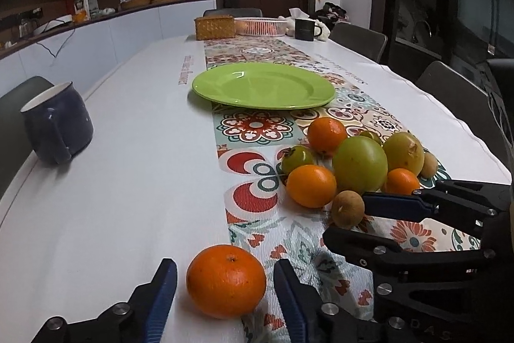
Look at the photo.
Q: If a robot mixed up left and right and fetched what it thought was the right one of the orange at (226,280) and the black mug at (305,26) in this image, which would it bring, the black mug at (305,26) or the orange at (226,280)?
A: the orange
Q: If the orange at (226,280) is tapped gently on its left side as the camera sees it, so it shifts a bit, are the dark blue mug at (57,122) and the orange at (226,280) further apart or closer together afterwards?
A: further apart
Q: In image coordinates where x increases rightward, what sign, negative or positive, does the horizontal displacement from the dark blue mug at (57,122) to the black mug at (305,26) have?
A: positive
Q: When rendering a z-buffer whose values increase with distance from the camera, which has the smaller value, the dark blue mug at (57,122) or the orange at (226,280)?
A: the orange
